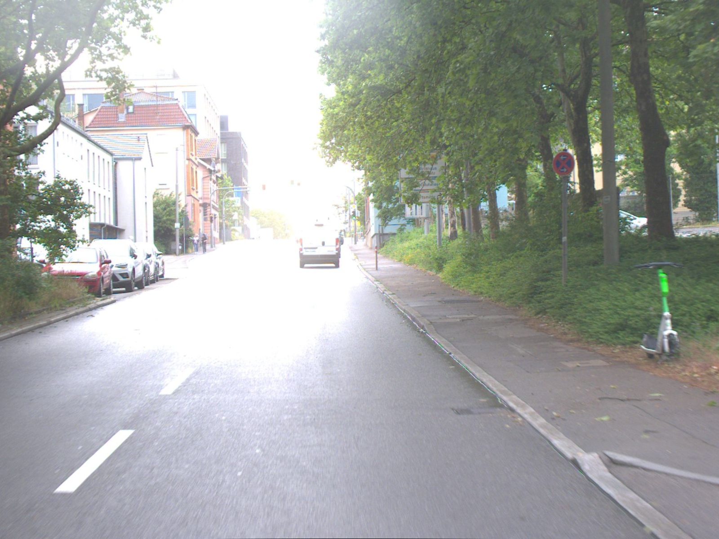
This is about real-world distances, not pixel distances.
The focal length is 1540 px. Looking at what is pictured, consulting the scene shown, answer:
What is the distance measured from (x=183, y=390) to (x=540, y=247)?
20006 millimetres

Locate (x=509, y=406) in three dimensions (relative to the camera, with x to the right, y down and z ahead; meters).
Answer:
(1.42, 1.29, 14.66)

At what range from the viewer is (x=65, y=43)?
119ft

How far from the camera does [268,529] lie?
324 inches

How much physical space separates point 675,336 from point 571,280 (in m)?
9.40

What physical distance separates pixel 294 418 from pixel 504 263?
25.5 m

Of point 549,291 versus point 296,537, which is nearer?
point 296,537

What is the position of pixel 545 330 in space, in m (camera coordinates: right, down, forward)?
(2.87, 0.94, 23.82)

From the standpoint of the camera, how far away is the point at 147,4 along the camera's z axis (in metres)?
38.7

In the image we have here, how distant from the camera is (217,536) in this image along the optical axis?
26.6 feet

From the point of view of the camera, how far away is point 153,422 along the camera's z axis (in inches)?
516

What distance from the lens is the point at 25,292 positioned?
89.1 ft

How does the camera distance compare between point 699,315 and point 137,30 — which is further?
point 137,30

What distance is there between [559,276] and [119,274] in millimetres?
15673

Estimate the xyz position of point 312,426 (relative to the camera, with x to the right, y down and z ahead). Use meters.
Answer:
(-0.39, 1.30, 12.80)

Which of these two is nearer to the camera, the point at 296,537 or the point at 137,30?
the point at 296,537

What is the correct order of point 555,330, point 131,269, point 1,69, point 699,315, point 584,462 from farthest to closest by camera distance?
point 131,269
point 1,69
point 555,330
point 699,315
point 584,462

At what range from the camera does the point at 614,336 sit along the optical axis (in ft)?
67.6

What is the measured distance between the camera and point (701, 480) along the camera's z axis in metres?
9.27

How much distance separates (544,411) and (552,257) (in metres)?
21.0

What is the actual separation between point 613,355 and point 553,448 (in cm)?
807

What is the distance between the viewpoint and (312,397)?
1491cm

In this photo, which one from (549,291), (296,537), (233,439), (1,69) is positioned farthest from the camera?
(1,69)
